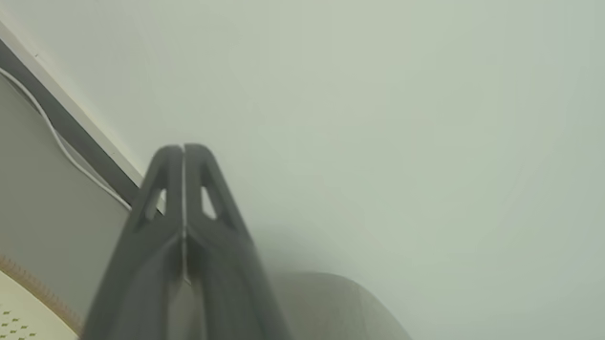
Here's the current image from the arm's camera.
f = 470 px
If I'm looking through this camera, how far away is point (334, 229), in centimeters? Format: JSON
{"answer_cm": 92.4}

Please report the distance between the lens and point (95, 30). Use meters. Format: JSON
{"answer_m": 0.648}

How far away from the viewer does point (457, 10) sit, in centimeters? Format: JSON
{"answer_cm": 67.2}

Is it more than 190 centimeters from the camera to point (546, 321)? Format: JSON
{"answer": false}

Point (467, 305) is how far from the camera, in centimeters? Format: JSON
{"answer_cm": 105.7}

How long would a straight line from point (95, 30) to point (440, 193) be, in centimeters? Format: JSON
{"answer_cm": 63.7}

